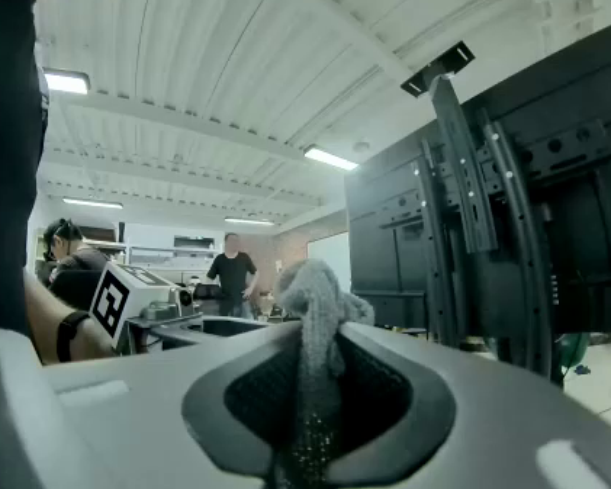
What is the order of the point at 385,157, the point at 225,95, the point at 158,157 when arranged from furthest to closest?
the point at 158,157 > the point at 225,95 > the point at 385,157

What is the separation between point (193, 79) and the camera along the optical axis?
1577mm

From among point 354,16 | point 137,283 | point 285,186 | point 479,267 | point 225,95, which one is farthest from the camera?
point 285,186

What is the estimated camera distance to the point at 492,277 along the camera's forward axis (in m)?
0.434

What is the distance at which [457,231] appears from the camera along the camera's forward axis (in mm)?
521

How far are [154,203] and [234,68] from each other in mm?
3933

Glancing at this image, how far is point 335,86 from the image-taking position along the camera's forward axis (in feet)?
5.759

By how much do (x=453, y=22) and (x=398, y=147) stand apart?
4.825 ft

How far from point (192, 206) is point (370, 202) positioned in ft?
16.056

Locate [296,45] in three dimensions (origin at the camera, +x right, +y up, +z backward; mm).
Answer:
(-107, 1551, -1315)

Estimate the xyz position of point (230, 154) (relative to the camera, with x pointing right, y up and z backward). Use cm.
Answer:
(-111.5, 127.1, -294.0)

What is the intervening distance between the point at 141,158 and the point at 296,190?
2.842 metres

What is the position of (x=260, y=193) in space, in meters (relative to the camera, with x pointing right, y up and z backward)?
(-0.898, 0.985, -4.218)

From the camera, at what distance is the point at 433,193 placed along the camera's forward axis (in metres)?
0.499

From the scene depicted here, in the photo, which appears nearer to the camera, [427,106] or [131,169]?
[427,106]

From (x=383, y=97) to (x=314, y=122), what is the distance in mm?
848

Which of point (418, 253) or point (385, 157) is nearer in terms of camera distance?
point (418, 253)

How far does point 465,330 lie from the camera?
1.616ft

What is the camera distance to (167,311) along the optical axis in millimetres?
211

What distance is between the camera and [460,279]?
0.512m

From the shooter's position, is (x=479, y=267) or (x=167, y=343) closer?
(x=167, y=343)

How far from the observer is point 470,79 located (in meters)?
1.400

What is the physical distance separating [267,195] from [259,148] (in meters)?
1.780
